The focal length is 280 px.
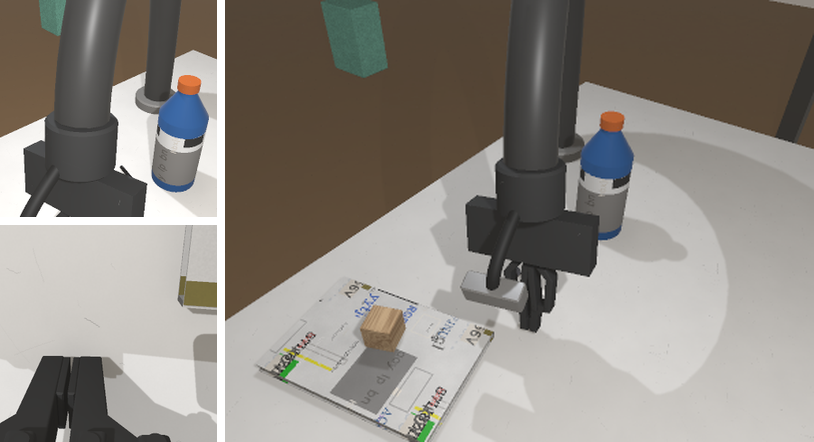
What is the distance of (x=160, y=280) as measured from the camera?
0.304 feet

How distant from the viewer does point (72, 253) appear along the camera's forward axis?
0.09m

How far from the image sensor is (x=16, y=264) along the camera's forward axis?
3.75 inches

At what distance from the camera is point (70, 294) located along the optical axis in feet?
0.32

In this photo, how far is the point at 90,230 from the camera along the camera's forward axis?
8.9 cm

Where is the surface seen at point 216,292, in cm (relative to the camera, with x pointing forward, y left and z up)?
(8.1, -3.2, 1.2)

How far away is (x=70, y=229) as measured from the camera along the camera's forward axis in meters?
0.09

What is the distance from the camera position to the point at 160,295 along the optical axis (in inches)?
3.71

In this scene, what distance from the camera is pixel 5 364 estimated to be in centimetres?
10.8

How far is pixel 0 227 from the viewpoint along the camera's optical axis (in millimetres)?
91
